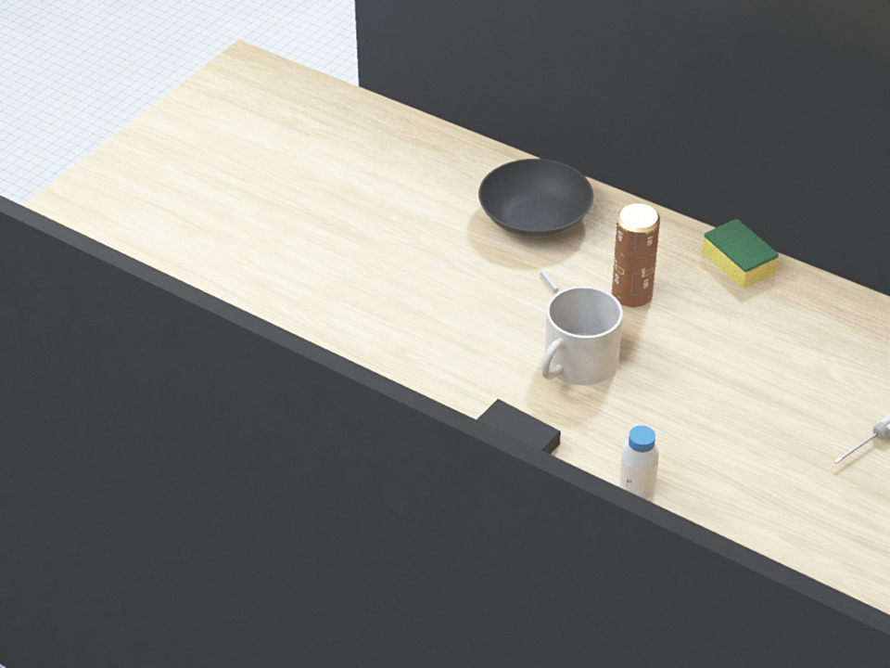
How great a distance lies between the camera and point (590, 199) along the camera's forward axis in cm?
241.3

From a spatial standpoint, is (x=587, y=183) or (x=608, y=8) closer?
(x=587, y=183)

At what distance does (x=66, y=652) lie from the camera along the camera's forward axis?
98.17 inches

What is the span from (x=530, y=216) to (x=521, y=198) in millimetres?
40

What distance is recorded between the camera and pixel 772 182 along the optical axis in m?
2.74

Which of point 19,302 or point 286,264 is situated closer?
point 19,302

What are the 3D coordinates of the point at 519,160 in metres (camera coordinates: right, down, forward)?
(0.102, -0.235, 2.469)

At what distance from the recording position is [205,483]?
199.7 centimetres

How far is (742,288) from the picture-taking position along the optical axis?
2.34m

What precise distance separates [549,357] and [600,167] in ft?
2.72

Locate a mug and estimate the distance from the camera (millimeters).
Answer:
(582, 320), 2261 millimeters

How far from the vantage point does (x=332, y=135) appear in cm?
258.1

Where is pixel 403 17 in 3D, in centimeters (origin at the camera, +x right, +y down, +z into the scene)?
(-6.8, -52.0, 297.9)

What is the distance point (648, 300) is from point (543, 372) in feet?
0.71

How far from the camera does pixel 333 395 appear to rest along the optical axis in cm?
175.3

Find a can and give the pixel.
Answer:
(635, 255)

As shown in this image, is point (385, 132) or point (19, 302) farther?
point (385, 132)

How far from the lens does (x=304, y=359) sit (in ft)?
5.72

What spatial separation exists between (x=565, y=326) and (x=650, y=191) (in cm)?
69.3
